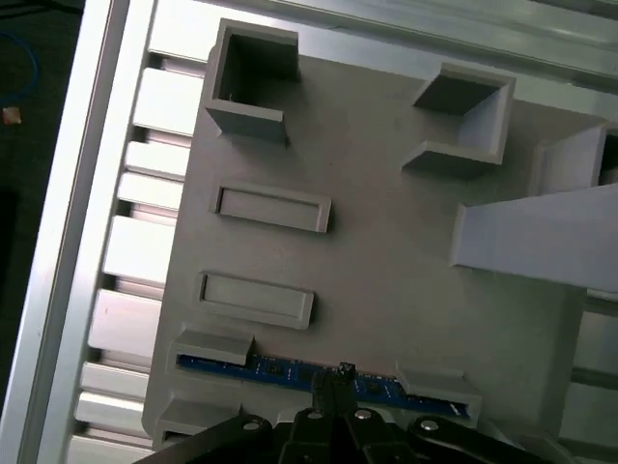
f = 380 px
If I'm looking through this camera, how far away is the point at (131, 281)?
~202 millimetres
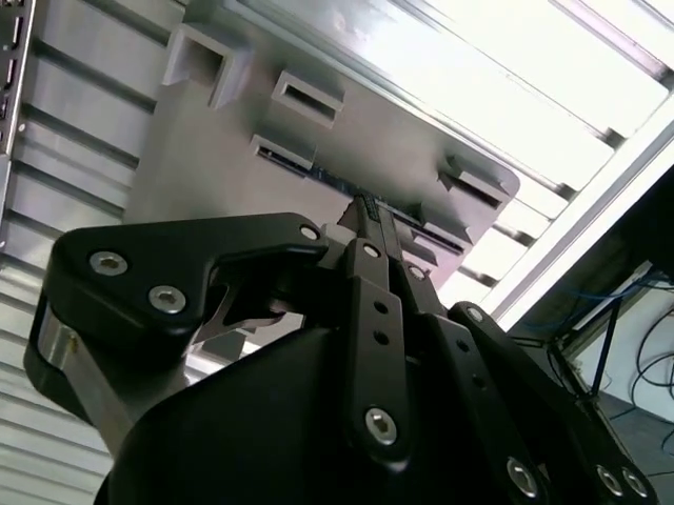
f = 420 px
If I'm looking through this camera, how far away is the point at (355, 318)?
~88 millimetres
